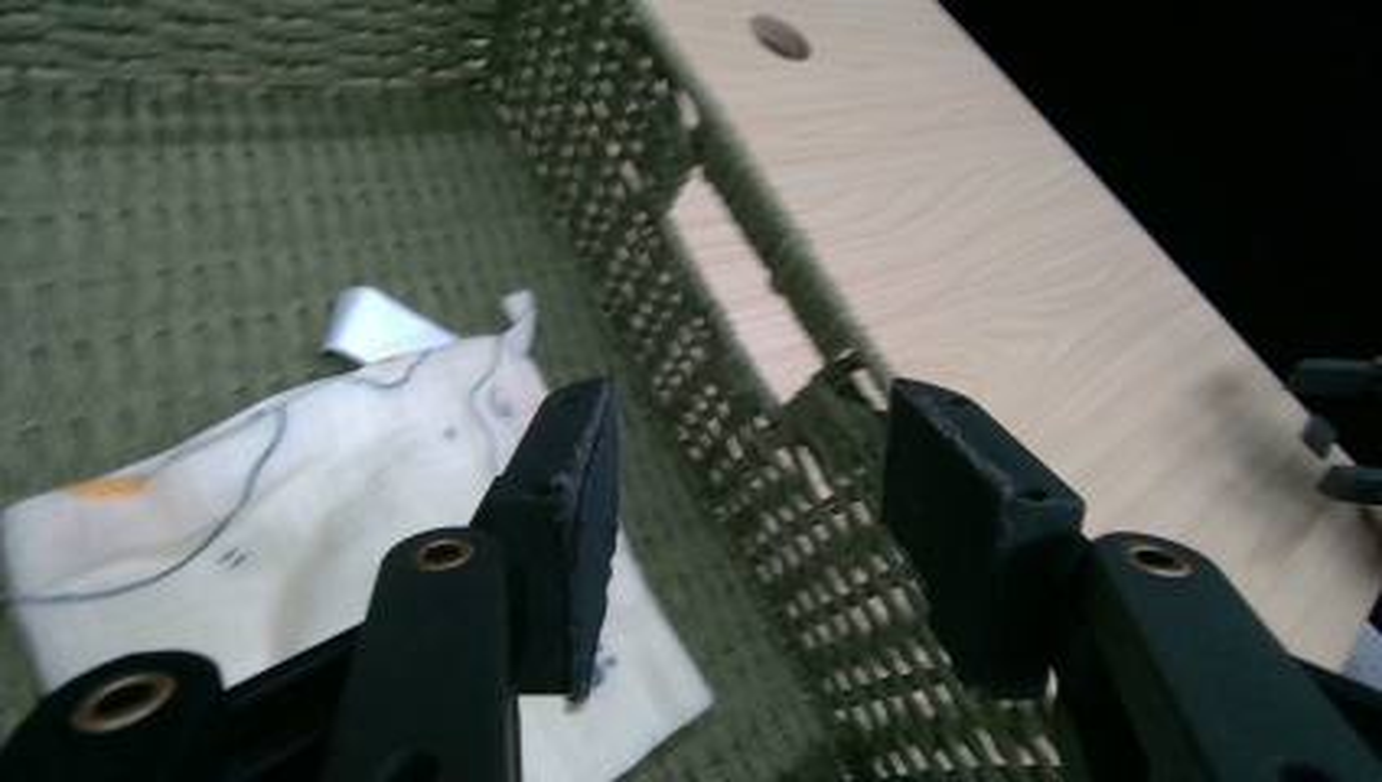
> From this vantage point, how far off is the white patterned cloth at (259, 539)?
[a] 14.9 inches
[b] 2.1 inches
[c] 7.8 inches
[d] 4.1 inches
[c] 7.8 inches
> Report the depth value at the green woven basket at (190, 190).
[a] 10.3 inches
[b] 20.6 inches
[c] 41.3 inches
[a] 10.3 inches
